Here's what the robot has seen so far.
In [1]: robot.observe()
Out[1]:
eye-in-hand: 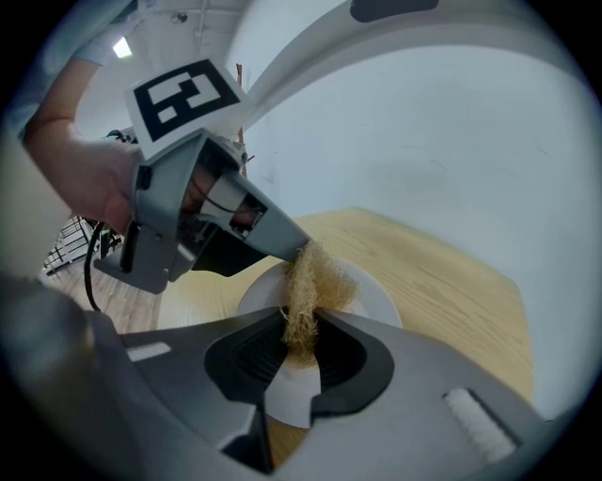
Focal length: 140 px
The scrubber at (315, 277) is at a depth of one hundred fifteen millimetres.
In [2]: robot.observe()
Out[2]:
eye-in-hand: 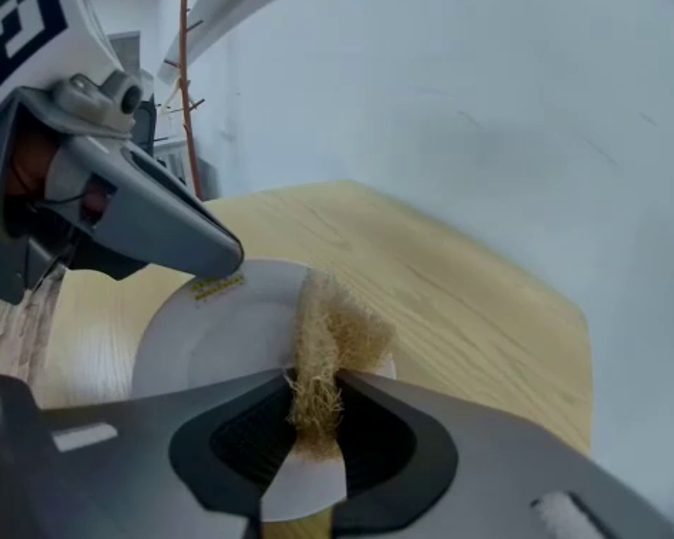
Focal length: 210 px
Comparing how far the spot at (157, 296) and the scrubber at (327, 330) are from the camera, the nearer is the scrubber at (327, 330).
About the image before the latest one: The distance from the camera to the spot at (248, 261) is one hundred twenty-three millimetres.
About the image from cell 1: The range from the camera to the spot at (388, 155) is three hundred sixty-one millimetres.
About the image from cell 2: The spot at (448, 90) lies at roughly two hundred eighty-six millimetres from the camera.
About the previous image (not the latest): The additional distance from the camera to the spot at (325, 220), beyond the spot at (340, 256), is one hundred forty millimetres.
